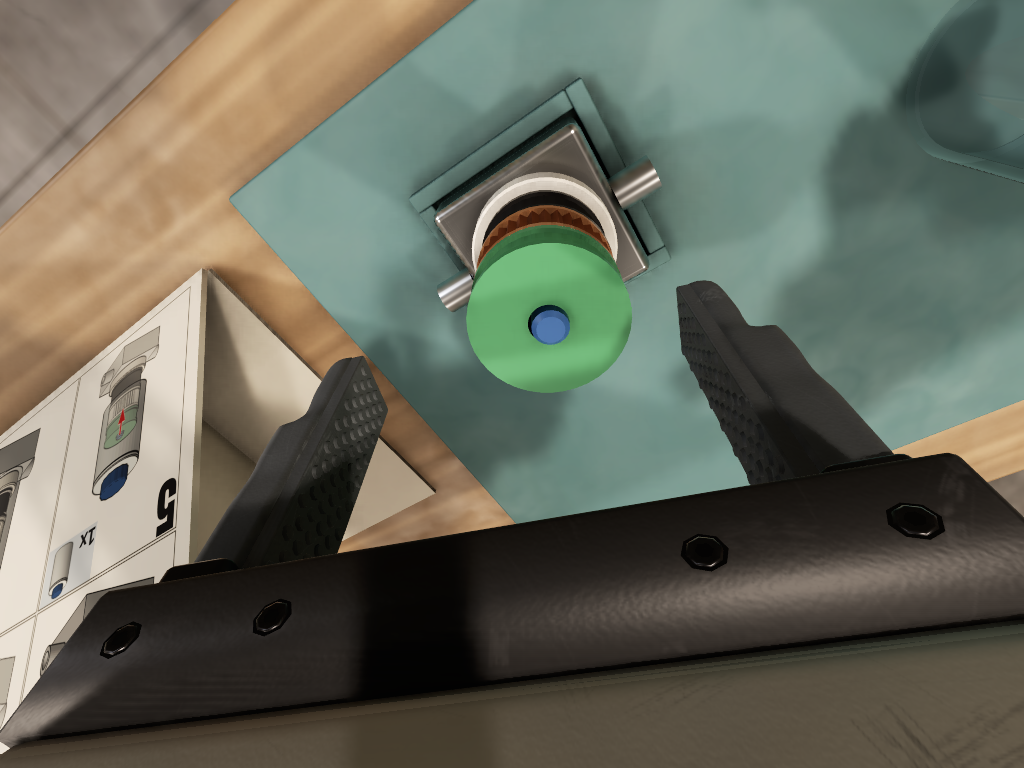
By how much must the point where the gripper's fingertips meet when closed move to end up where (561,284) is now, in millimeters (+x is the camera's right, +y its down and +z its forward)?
(12, -21, 10)

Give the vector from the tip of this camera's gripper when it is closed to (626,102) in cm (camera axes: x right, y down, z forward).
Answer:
(4.6, -11.0, 7.6)

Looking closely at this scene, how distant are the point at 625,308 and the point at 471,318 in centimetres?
4.8

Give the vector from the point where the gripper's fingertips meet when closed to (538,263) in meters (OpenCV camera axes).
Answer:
(0.005, -0.027, 0.007)

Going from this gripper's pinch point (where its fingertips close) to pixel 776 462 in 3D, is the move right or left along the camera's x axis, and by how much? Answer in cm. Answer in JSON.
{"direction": "right", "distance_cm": 3.9}

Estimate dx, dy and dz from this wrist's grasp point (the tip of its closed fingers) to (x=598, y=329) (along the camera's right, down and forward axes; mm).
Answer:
(25, -8, 18)

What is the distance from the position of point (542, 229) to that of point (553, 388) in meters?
0.052

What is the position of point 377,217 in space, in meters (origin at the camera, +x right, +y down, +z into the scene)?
(-0.064, -0.079, 0.257)

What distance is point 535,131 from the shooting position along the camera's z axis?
0.228m

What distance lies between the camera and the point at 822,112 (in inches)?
9.01

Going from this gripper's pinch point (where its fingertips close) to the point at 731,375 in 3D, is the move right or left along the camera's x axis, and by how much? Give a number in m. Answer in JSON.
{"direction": "right", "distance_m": 0.040}

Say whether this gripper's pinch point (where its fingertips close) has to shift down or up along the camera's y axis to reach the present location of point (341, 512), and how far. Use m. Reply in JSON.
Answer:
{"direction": "down", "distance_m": 0.038}

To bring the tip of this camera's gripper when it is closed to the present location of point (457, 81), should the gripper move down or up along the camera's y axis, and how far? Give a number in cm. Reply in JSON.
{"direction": "up", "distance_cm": 11.8}

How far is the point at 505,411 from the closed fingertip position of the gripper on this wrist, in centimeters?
16.6

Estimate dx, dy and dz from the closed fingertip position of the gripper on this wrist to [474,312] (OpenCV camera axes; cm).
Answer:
(-1.4, -1.3, 1.6)

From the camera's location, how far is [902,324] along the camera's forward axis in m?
0.281

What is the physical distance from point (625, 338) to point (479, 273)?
52 mm

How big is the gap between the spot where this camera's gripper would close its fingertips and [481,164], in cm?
12.1

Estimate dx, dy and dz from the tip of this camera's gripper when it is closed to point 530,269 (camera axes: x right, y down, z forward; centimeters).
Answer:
(0.3, -2.5, 0.8)

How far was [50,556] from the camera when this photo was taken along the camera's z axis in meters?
0.255
